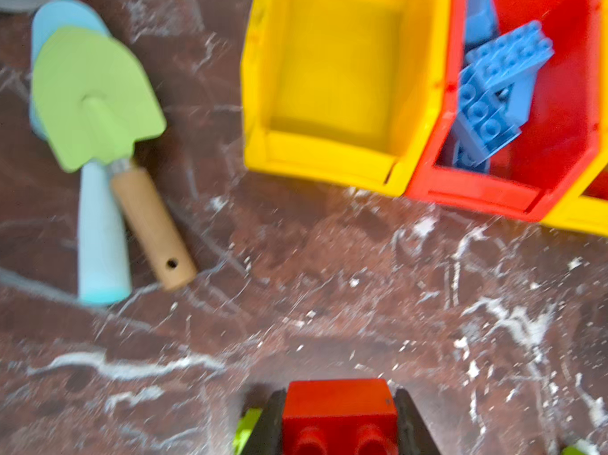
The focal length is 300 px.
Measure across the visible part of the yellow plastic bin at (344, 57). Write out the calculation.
True size ~ 12.3 cm
Edges: (241, 70), (443, 86)
Apparent size = sqrt((443 - 241)**2 + (86 - 70)**2) = 203 px
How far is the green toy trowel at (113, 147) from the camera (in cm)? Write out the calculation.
True size ~ 18.8 cm
Edges: (64, 27), (172, 289)
Apparent size = sqrt((172 - 64)**2 + (289 - 27)**2) = 283 px
Distance from the camera = focal length * true size / apparent size = 300 * 18.8 / 283 = 19.9 cm
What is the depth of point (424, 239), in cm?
26.4
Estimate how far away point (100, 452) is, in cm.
20.6
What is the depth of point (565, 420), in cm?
27.2
